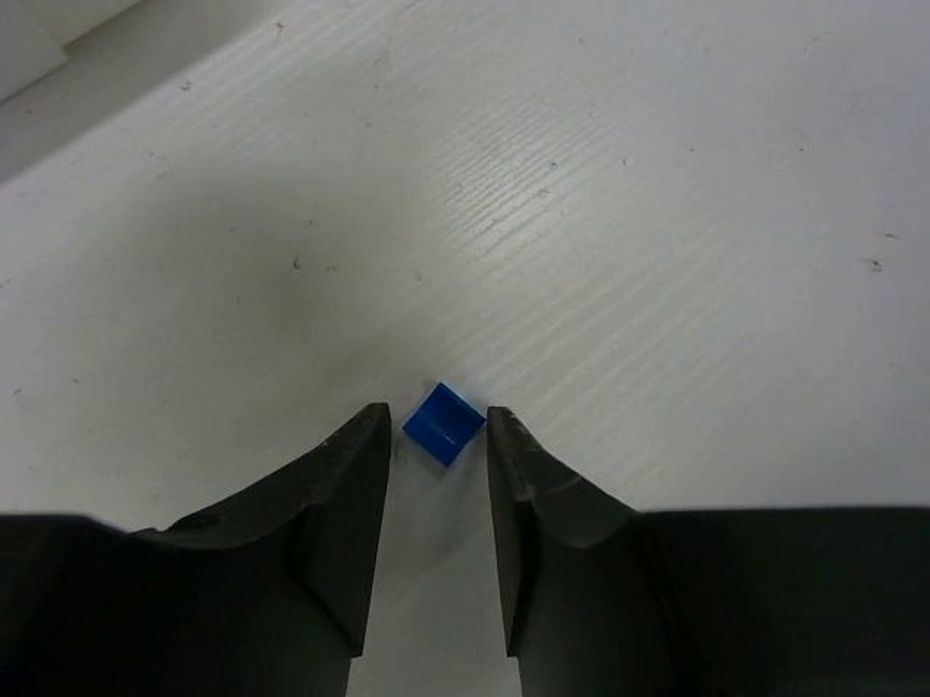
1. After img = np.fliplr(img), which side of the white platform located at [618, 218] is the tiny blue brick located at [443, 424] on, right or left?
right
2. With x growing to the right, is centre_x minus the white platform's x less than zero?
yes
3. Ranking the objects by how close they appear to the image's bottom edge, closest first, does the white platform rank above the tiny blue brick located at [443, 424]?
no
